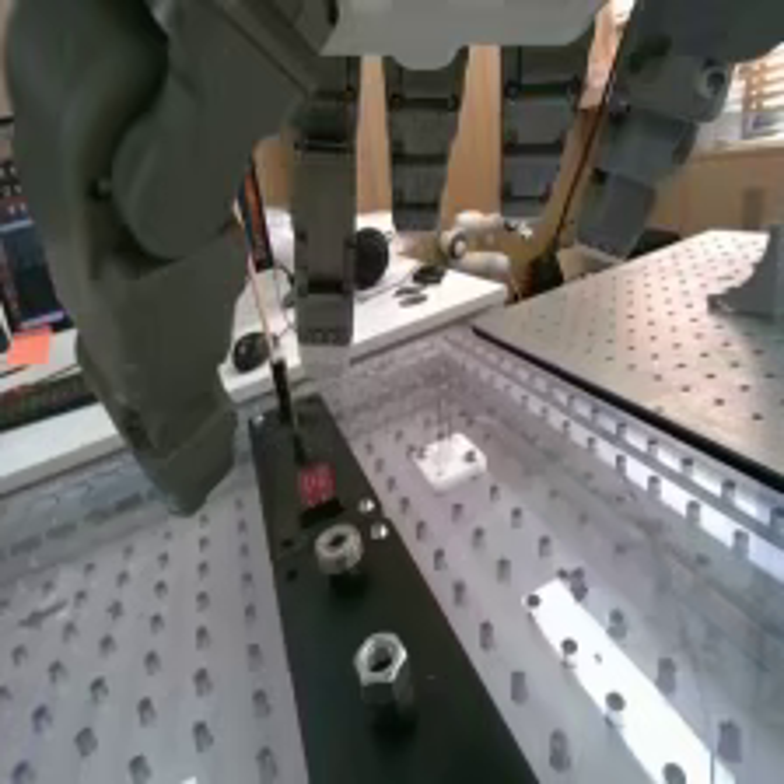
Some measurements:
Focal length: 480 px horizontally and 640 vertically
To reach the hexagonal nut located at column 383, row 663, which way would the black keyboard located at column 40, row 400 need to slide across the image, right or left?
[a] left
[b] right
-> b
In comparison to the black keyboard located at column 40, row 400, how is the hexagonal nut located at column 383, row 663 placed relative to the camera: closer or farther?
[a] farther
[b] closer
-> b
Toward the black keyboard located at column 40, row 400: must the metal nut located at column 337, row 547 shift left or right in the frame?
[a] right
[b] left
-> b
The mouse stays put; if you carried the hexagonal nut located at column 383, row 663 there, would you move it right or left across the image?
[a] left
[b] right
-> a
